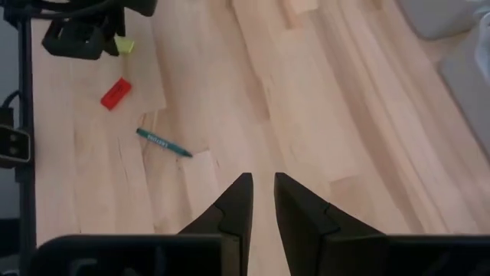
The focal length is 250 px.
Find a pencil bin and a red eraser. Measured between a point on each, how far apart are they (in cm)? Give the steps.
Pencil bin: pixel (439, 18), depth ≈ 34.3 cm
Red eraser: pixel (121, 88), depth ≈ 36.8 cm
Offset across the image ≈ 46.5 cm
Depth offset = 36.8 − 34.3 = 2.5 cm
Distance = √(offset across the image² + depth offset²) = √(46.5² + 2.5²) = 46.6 cm
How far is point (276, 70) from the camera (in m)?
0.37
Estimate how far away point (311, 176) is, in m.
0.33
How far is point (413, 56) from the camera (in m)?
0.37
